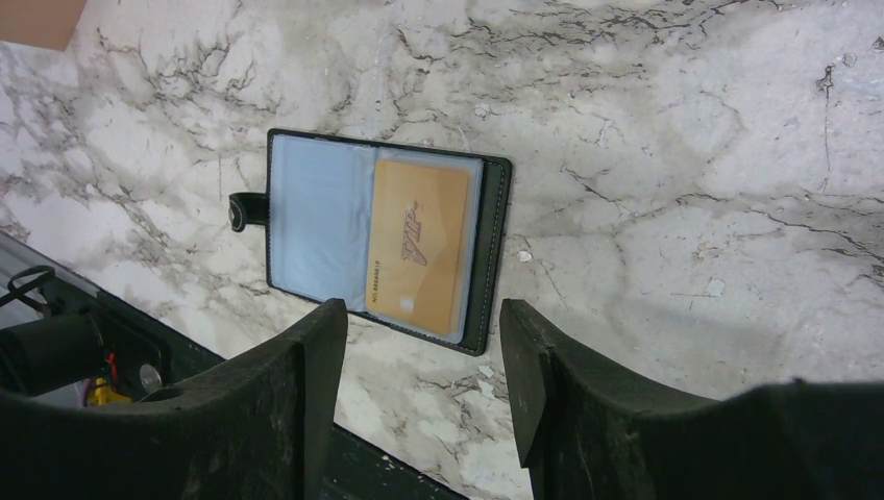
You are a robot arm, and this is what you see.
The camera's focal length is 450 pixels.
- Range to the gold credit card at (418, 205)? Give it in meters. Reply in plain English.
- The estimated depth of the gold credit card at (418, 205) from the camera is 0.232 meters.
